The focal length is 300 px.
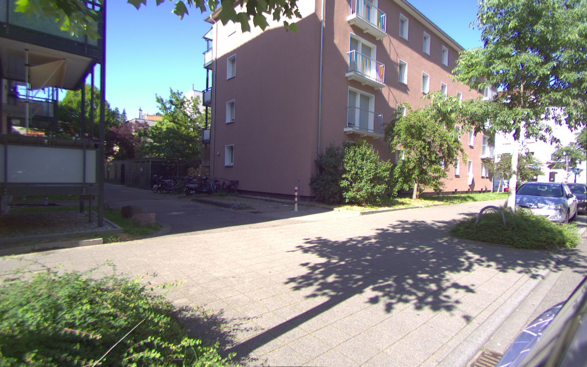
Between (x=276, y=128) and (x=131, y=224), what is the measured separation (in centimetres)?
1015

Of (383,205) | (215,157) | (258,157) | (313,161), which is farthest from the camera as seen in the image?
(215,157)

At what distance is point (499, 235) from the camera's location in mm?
7226

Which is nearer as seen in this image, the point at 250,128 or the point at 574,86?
the point at 574,86

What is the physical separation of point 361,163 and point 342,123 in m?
3.74

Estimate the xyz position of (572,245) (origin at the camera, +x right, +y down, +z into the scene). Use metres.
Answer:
(6.70, 1.49, 7.19)

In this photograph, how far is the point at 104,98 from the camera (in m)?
6.88

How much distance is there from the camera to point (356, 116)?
16.9 metres

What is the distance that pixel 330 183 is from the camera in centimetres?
1274

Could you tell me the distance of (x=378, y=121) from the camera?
1779 cm

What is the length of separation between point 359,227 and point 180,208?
6.98 metres

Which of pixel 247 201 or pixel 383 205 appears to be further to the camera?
pixel 247 201

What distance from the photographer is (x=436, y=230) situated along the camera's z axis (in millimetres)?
8544

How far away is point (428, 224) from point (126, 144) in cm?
4248

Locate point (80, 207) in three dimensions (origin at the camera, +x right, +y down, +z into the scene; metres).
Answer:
(-7.12, 0.91, 10.36)

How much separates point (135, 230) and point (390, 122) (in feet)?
46.5

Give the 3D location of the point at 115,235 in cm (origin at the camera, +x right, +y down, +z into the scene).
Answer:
(-362, 111, 632)

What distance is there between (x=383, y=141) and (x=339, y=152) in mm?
6327

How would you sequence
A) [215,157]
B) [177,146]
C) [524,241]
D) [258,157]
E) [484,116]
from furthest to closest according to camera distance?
[177,146], [215,157], [258,157], [484,116], [524,241]

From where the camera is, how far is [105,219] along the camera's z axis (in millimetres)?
7802

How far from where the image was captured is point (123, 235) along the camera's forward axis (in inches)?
250

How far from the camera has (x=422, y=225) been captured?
931 centimetres

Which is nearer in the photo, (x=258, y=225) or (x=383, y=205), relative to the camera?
(x=258, y=225)
